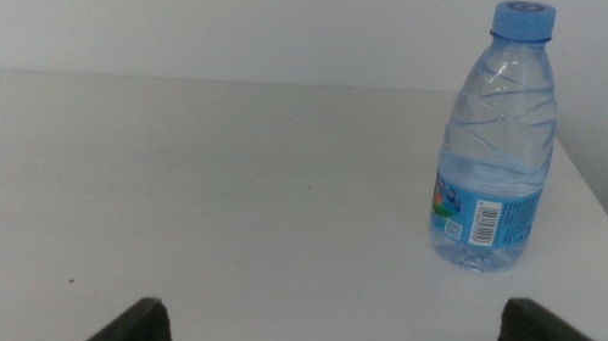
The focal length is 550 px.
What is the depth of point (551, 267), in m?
0.37
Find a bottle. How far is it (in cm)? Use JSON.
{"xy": [496, 139], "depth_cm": 31.8}
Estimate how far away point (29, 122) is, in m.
0.53
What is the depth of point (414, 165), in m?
0.49
